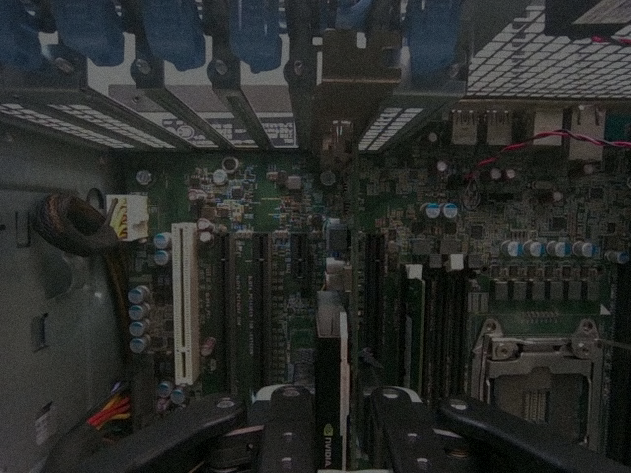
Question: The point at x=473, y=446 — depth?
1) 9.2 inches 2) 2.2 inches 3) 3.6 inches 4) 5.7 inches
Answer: 3)

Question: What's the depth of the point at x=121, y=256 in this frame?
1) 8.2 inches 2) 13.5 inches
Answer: 1)

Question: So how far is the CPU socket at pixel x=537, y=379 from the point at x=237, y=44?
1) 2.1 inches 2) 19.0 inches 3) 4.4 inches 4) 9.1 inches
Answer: 4)

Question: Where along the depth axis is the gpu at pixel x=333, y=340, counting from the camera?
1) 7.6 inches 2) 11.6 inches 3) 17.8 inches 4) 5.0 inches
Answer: 4)

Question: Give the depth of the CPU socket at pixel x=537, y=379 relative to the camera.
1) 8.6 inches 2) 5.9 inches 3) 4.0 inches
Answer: 1)

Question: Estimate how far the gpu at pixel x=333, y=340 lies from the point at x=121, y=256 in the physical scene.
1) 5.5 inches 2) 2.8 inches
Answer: 1)

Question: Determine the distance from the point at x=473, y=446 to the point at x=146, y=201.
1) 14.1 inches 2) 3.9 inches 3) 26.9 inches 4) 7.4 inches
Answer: 4)

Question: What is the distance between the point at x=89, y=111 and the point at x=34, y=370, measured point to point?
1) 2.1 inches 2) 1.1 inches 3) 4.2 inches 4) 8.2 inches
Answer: 3)

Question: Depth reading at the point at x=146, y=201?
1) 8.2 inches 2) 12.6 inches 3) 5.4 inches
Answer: 1)

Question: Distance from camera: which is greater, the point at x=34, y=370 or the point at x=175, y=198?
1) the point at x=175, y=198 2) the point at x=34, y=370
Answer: 1)

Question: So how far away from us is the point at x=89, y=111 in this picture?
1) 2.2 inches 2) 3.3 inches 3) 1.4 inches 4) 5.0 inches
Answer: 4)

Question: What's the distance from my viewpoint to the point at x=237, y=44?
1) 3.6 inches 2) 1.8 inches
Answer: 1)

